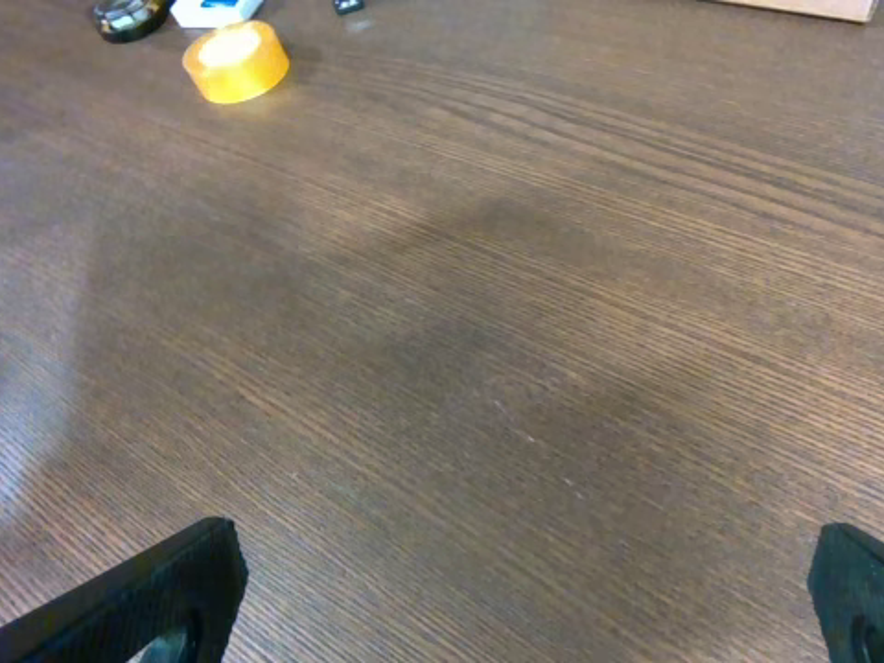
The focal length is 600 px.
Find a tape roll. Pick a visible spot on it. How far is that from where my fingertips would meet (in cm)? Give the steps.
Where the fingertips would meet: at (527, 549), depth ~ 9.5 cm
Tape roll: at (236, 59), depth ~ 33.9 cm
Forward = object depth - fingertip depth = 33.9 - 9.5 = 24.4 cm
Right of the fingertips ~ -16.7 cm
Down from the fingertips ~ -18.9 cm
Distance = sqrt(forward**2 + right**2 + down**2) = sqrt(24.4**2 + (-16.7)**2 + (-18.9)**2) = 35.1 cm
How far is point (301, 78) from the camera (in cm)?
35.5
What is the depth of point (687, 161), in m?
0.272
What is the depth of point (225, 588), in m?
0.091
